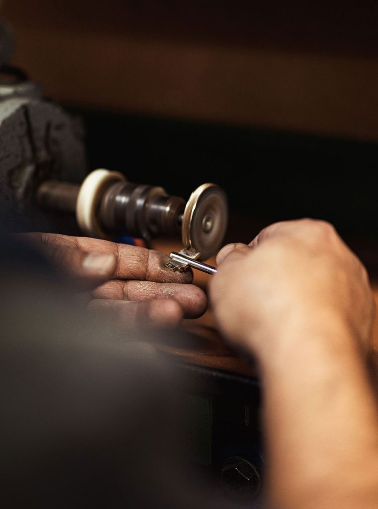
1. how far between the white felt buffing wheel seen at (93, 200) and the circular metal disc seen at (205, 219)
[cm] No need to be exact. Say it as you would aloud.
seven centimetres
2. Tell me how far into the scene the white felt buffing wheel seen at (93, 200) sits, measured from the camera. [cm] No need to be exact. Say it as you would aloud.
forty-three centimetres
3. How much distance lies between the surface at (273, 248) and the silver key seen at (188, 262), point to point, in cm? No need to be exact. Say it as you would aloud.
eight centimetres
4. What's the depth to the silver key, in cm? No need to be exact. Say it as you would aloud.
thirty-seven centimetres
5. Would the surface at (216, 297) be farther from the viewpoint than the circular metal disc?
no
